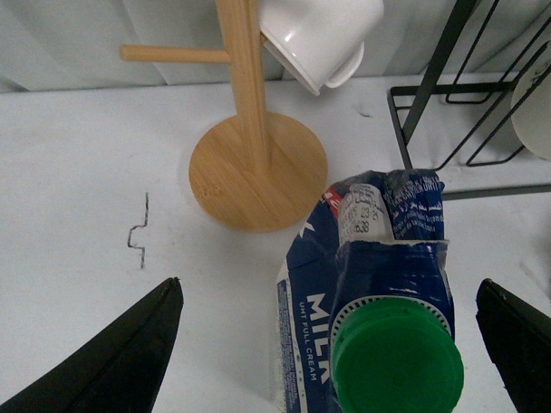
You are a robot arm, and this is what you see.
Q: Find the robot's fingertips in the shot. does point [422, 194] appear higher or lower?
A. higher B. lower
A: A.
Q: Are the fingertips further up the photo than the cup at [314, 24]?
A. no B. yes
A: A.
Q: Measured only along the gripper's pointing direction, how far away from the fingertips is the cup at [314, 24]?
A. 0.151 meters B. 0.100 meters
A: A.
